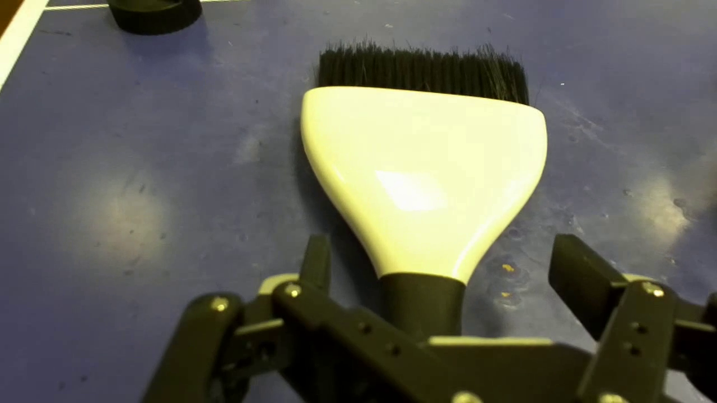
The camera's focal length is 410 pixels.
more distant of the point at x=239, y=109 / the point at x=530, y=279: The point at x=239, y=109
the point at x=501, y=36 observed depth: 337 millimetres
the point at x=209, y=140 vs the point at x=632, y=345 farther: The point at x=209, y=140
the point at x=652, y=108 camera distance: 292 millimetres
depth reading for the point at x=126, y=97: 272 millimetres
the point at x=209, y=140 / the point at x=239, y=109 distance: 32 millimetres
